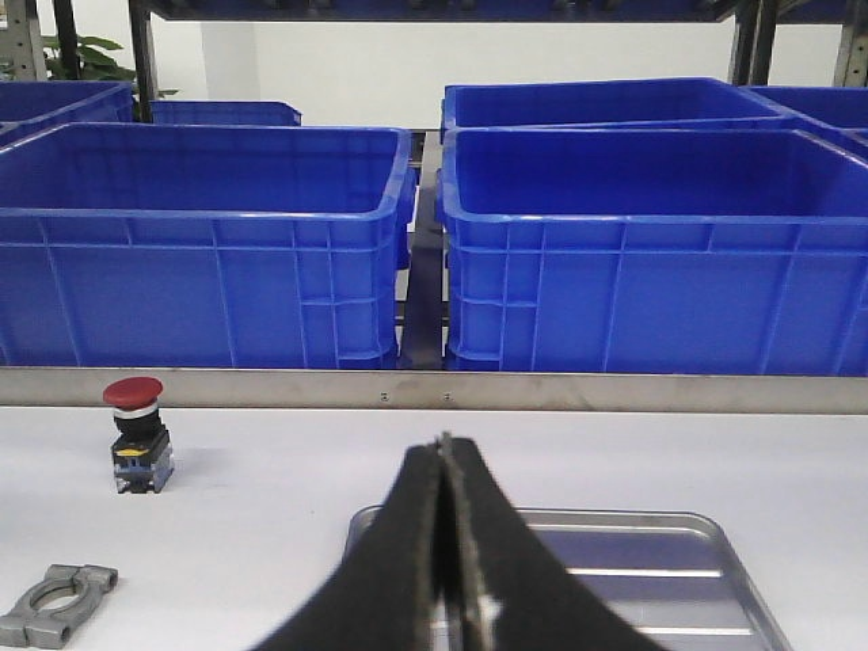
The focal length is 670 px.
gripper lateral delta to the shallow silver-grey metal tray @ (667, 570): right 135 mm
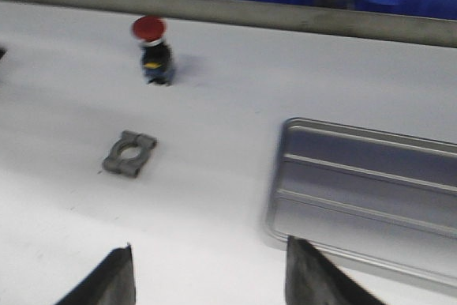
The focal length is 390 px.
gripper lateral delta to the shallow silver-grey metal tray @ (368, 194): right 152 mm
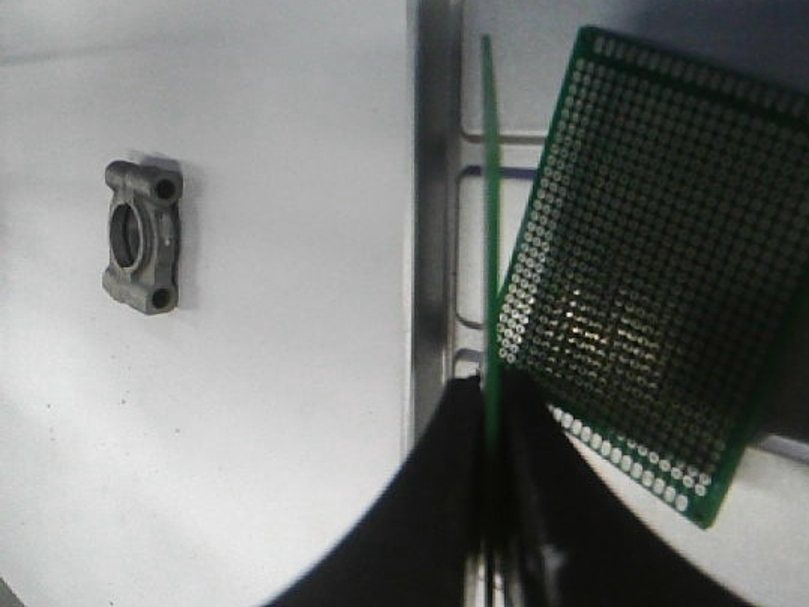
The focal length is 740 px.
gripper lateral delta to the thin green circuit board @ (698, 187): right 37 mm
